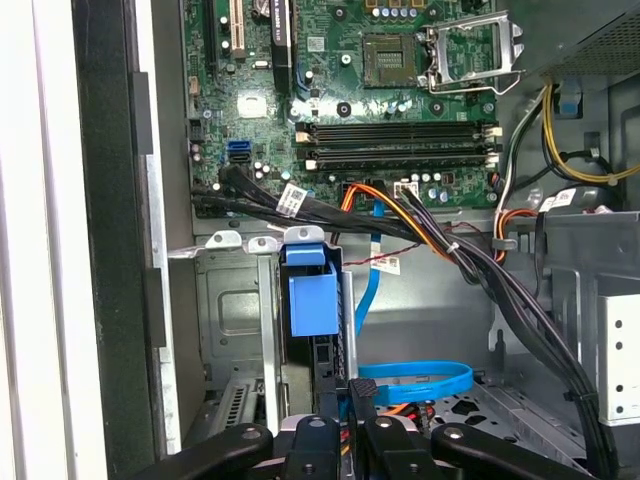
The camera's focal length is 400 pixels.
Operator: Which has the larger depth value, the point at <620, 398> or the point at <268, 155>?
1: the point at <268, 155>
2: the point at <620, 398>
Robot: 1
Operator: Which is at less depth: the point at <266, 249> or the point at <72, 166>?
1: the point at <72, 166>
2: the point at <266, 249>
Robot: 2
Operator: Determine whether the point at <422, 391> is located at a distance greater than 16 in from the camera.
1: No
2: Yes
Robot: 1
